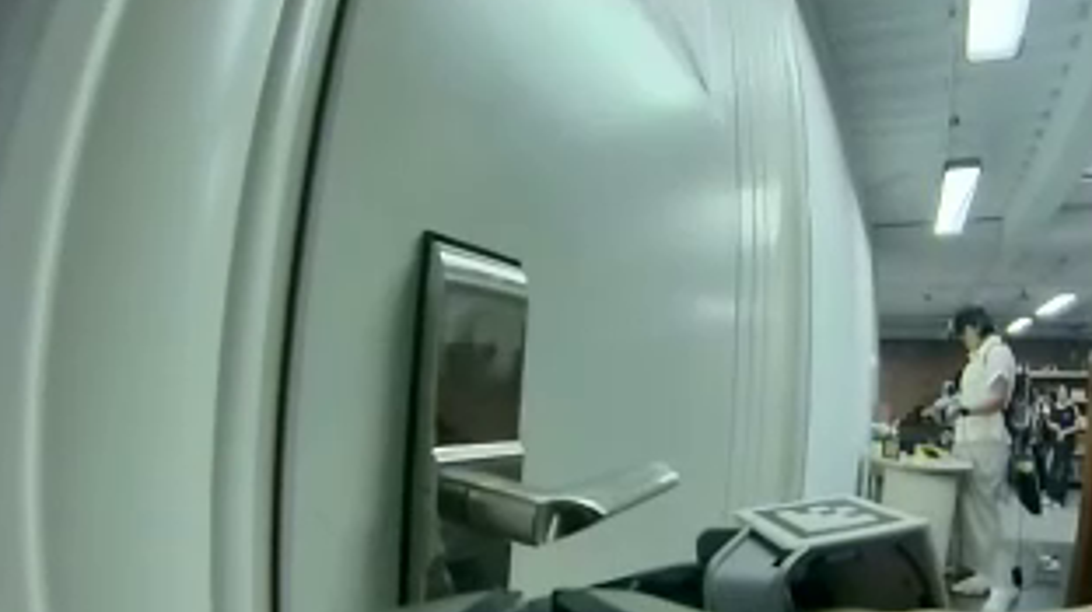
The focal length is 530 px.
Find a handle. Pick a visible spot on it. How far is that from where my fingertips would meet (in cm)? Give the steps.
Where the fingertips would meet: at (568, 581), depth ≈ 11.0 cm
Handle: at (477, 501), depth ≈ 24.5 cm
Forward = object depth − fingertip depth = 24.5 − 11.0 = 13.5 cm
Right of the fingertips ≈ -3.4 cm
Down from the fingertips ≈ 2.5 cm
Distance = √(forward² + right² + down²) = √(13.5² + (-3.4)² + 2.5²) = 14.1 cm
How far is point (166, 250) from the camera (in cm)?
14.4
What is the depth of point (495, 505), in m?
0.24
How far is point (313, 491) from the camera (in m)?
0.20
